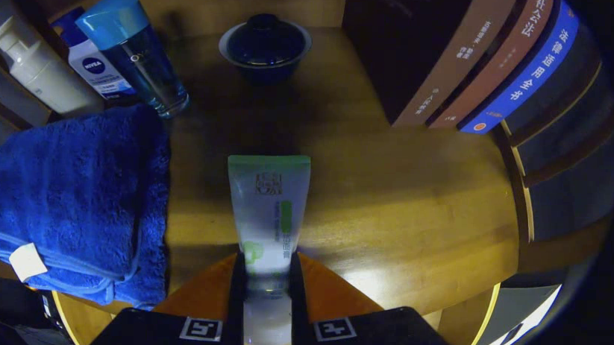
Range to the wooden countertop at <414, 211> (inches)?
approximately 7.2 inches
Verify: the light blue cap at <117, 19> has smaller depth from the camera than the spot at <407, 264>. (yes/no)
yes
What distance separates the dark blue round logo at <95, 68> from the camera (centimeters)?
approximately 13.6 centimeters
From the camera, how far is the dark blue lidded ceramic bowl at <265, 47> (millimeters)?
approximately 164 millimeters
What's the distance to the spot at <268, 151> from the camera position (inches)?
approximately 7.6 inches
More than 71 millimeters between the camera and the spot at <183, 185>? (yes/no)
yes
